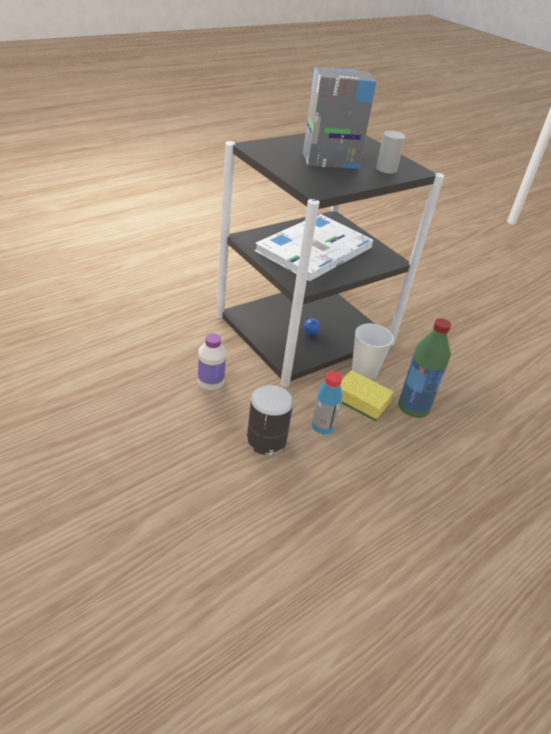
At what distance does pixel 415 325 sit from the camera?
1.47m

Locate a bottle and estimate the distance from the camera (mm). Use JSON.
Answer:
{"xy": [426, 371], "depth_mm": 1150}

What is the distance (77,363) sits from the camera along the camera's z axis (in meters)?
1.24

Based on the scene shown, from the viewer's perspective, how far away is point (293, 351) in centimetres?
119.7

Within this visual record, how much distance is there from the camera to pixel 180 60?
296.3cm

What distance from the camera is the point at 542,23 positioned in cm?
400.8

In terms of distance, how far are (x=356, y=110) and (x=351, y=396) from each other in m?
0.52

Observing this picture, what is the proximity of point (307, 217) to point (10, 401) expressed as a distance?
638 millimetres

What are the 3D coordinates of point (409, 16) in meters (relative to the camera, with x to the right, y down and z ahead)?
(0.968, -2.541, 4.459)

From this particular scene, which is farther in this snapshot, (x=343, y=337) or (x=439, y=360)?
(x=343, y=337)

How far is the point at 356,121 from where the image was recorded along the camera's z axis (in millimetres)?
1072

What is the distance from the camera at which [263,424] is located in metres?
1.05

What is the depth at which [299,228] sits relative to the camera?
1300mm

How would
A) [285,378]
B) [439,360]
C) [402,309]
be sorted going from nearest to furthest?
[439,360]
[285,378]
[402,309]

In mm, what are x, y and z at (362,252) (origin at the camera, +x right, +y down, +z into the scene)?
(182, -239, 1287)

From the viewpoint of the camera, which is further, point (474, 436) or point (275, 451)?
point (474, 436)

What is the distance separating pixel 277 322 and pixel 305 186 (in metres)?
0.41

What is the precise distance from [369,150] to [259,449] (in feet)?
2.04
